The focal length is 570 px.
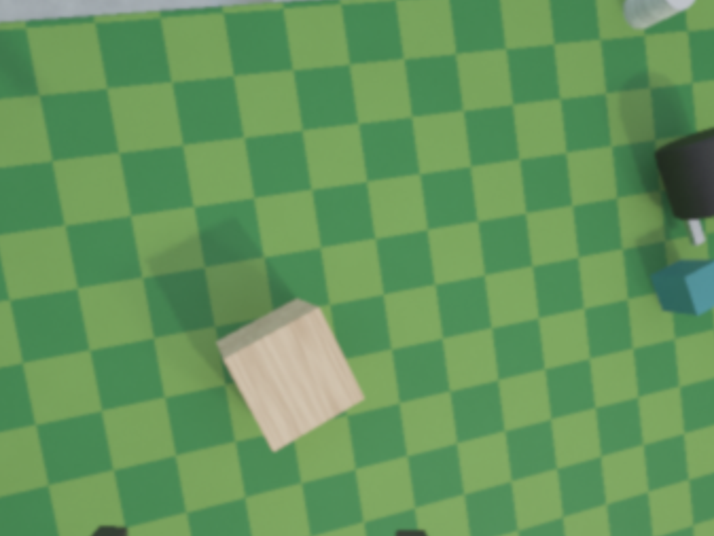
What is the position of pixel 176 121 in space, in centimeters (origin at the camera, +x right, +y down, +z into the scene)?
(-8.9, -7.1, 27.1)

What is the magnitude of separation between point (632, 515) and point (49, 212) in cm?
37.5

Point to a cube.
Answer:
(689, 287)

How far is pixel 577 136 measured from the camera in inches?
13.42

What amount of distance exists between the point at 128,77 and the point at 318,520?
24.5cm

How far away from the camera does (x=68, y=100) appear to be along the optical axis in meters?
0.256

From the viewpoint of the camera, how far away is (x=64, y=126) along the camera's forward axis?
25.5 cm

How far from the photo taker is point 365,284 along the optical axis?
30.4 centimetres

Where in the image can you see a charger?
(710, 179)

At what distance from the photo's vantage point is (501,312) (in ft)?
1.081

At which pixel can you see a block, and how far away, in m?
[291, 371], 0.245 m

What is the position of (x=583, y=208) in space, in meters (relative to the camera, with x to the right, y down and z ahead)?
(0.129, -0.034, 0.344)

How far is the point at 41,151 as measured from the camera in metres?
0.253

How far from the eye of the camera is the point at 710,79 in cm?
36.8

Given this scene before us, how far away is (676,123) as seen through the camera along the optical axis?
36.2 cm
